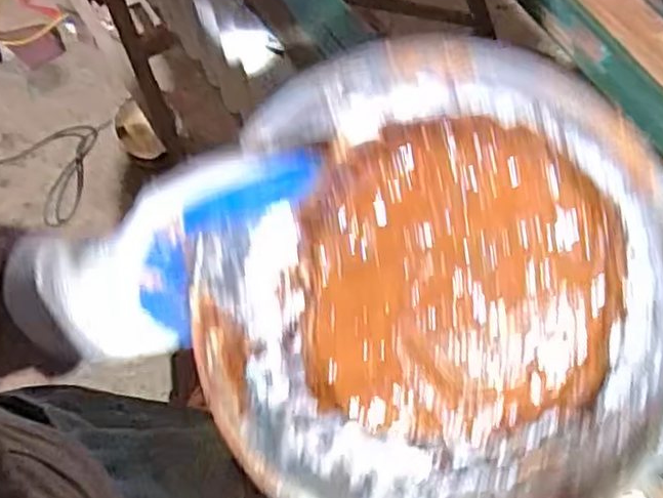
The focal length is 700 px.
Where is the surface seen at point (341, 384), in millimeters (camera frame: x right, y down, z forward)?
(7, 71, 359)

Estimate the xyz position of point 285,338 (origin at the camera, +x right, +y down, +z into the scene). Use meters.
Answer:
(-0.021, 0.046, 0.355)

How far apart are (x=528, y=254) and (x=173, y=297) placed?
164mm

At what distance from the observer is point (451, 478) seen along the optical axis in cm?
33.9

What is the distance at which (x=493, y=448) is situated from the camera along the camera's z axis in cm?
34.2

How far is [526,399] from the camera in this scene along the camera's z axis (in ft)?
1.117

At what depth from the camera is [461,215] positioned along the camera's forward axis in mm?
343

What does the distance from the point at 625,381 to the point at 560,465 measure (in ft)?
0.168

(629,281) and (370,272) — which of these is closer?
(629,281)

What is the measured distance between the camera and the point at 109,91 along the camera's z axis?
1.645 m

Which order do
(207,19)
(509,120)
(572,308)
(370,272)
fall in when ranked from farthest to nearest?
(207,19) > (370,272) > (572,308) > (509,120)

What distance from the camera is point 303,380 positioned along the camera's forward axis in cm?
35.5

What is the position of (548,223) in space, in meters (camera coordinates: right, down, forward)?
(0.105, -0.012, 0.325)

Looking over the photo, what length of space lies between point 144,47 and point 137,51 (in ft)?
0.094

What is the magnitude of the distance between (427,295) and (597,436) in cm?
10.7

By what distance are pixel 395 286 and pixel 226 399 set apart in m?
0.099

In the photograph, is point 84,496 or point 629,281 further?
point 84,496

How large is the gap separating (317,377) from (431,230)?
0.096 m

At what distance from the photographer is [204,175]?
287mm

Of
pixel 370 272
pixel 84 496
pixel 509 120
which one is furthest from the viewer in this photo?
pixel 84 496

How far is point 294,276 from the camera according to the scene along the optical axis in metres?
0.361

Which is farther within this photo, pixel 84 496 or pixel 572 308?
pixel 84 496

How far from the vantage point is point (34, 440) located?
0.485 meters
